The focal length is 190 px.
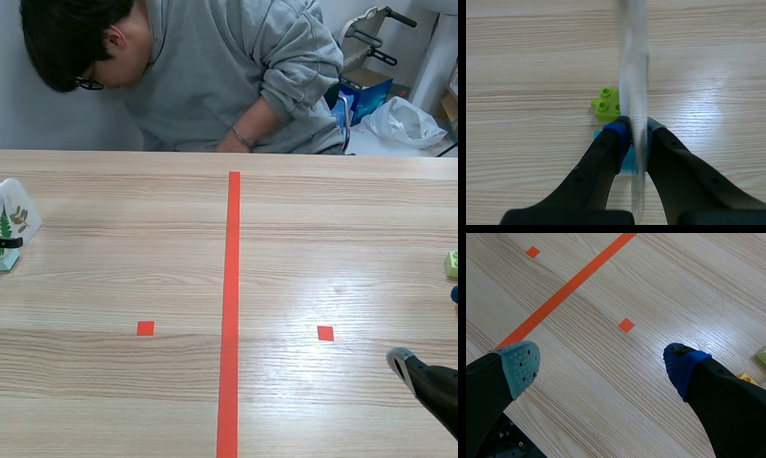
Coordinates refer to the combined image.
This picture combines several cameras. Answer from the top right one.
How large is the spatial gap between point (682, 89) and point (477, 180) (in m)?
0.236

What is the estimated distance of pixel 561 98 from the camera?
213mm

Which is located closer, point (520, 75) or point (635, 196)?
point (635, 196)

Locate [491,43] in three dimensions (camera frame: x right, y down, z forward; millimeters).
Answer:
(-178, -102, 258)

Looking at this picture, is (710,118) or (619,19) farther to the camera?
(619,19)

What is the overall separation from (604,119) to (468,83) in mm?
186

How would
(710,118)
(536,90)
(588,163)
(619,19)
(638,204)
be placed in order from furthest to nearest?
(619,19) > (536,90) > (710,118) > (638,204) > (588,163)

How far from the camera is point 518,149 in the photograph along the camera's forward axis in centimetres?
19.5

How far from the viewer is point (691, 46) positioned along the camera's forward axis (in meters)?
0.227

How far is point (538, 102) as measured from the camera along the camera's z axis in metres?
0.215

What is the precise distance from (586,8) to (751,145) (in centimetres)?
27.3

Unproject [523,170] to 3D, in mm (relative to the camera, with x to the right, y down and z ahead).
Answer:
(-96, 55, 186)

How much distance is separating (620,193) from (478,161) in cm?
15.3

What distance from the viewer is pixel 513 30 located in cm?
26.4

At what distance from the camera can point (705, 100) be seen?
0.199 meters

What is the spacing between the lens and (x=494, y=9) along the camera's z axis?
11.25 inches

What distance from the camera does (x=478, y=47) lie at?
25.7 cm

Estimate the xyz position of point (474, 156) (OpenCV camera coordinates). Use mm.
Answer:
(-153, 43, 195)

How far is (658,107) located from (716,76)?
0.259ft

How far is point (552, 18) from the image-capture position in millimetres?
268

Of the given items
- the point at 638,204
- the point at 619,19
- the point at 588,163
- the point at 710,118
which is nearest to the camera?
the point at 588,163

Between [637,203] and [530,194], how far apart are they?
10.2cm

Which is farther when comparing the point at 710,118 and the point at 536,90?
the point at 536,90
